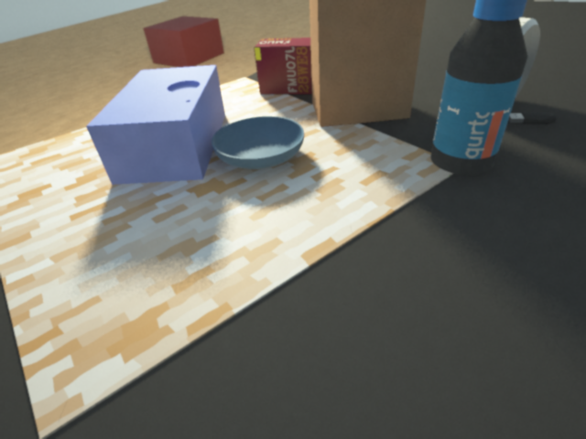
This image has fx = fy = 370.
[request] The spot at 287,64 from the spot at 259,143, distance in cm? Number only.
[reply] 13.7
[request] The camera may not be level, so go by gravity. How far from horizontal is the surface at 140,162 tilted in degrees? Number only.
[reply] 90
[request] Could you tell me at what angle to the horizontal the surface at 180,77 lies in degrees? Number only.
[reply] 1
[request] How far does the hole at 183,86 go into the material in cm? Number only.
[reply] 0.4
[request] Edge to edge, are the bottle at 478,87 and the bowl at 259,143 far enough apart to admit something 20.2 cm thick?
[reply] No.
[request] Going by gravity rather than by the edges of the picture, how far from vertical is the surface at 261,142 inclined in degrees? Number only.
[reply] 88
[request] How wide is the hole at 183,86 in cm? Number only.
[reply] 3.1
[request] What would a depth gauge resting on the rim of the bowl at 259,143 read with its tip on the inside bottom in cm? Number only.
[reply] 1.7
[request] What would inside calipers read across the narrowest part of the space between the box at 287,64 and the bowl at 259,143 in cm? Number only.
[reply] 10.9
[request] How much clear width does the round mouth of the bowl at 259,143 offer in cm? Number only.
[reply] 8.0
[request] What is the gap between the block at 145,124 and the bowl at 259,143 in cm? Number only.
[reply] 0.6
